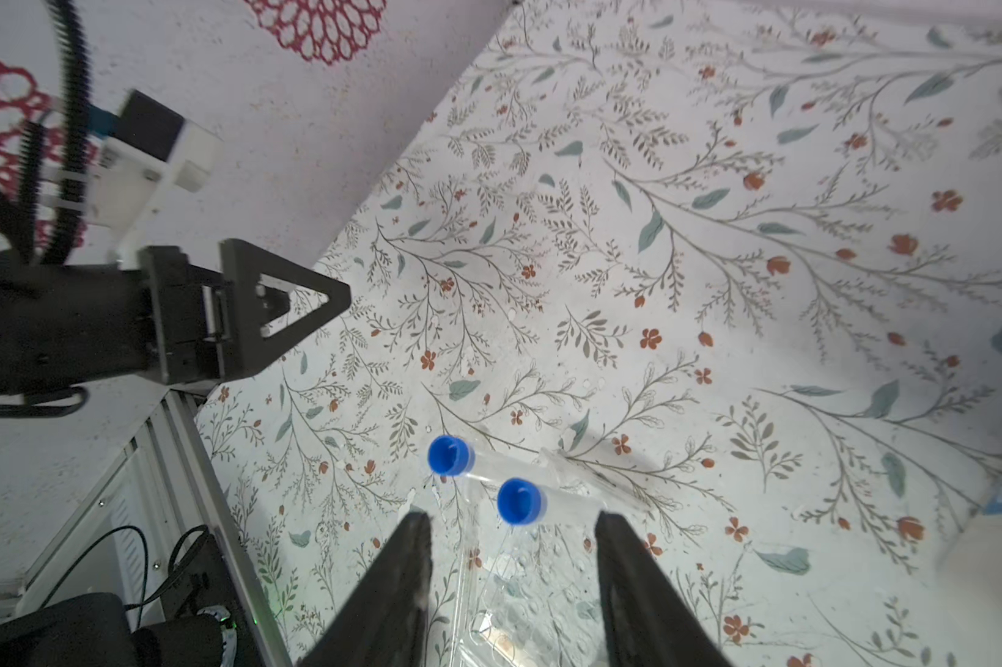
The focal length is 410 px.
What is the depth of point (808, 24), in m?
0.371
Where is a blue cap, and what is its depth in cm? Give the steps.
Location: (519, 495)
Endpoints: (497, 501), (545, 501)
Size in pixels = 545 - 497 = 48 px
Actual size: about 1.9 cm
Distance = focal length * actual size / size in pixels = 410 * 1.9 / 48 = 16.2 cm
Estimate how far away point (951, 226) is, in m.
0.273
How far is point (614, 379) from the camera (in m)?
0.323
